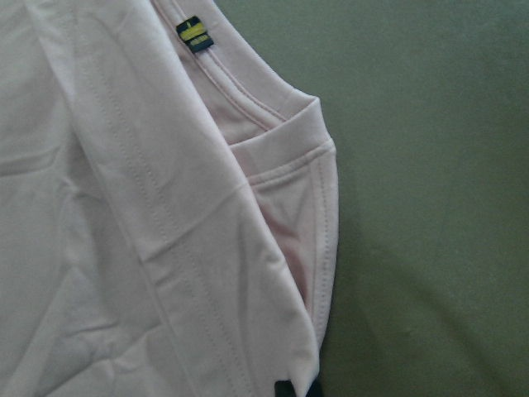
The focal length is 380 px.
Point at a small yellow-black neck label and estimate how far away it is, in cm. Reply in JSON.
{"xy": [195, 34], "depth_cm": 17.9}
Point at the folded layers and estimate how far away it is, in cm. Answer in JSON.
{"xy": [273, 314], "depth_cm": 15.9}
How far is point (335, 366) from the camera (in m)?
0.159
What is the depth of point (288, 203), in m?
0.168
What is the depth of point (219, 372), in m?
0.158
